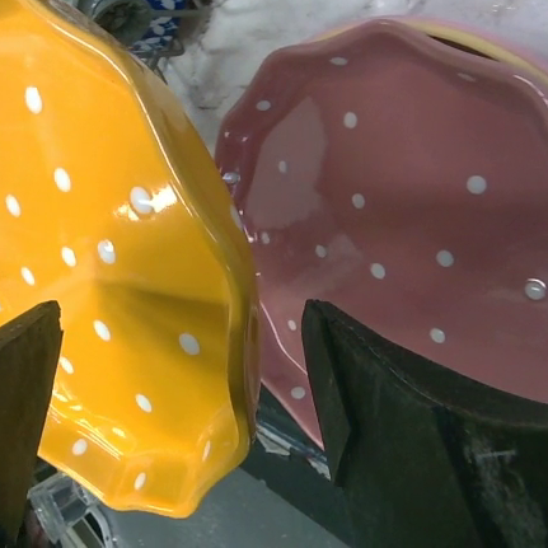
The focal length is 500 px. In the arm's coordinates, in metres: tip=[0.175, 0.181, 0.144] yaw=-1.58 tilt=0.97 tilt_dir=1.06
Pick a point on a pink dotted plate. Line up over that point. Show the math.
Pink dotted plate: at (421, 191)
Going straight down, the gripper lands at: (184, 311)
Offset right in the picture ~ 0.016 m
Offset up in the picture ~ 0.020 m
Picture right, in the arm's axes = (cos(yaw), sin(yaw)) = (cos(-1.58), sin(-1.58)) = (-0.009, -1.000)
Picture up, in the arm's axes = (-sin(yaw), cos(yaw)) = (1.000, -0.009)
Move = offset right * picture right + offset up * picture up = 0.016 * (-0.009, -1.000) + 0.020 * (1.000, -0.009) = (0.020, -0.016) m
Target = tip + move = (0.175, 0.181) + (0.020, -0.016) = (0.195, 0.165) m
Distance to move = sqrt(0.020**2 + (-0.016)**2) = 0.026 m
Lined up already (within 0.02 m)? 0.026 >= 0.02, so no
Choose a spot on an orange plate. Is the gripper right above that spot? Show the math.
Orange plate: at (45, 172)
Going straight down, the gripper lands at: (184, 311)
Offset right in the picture ~ -0.054 m
Offset up in the picture ~ 0.034 m
Picture right, in the arm's axes = (cos(yaw), sin(yaw)) = (cos(-1.58), sin(-1.58)) = (-0.009, -1.000)
Picture up, in the arm's axes = (-sin(yaw), cos(yaw)) = (1.000, -0.009)
Move = offset right * picture right + offset up * picture up = -0.054 * (-0.009, -1.000) + 0.034 * (1.000, -0.009) = (0.034, 0.054) m
Target = tip + move = (0.175, 0.181) + (0.034, 0.054) = (0.209, 0.235) m
Distance to move = sqrt(0.034**2 + 0.054**2) = 0.064 m
Lined up (within 0.02 m)? 0.064 >= 0.02, so no
